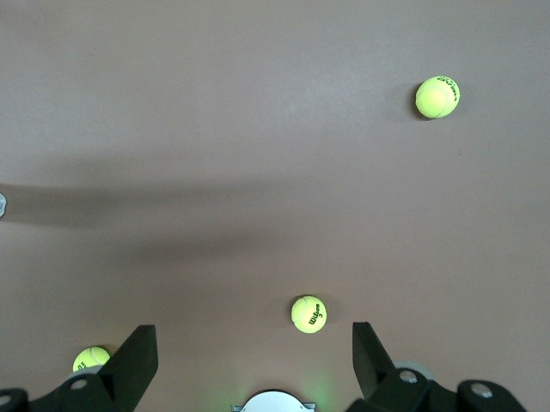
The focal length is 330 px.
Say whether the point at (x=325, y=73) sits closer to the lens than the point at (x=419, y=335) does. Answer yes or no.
Yes
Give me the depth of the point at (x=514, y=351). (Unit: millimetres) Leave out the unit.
688
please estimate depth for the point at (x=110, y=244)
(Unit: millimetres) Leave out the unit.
656
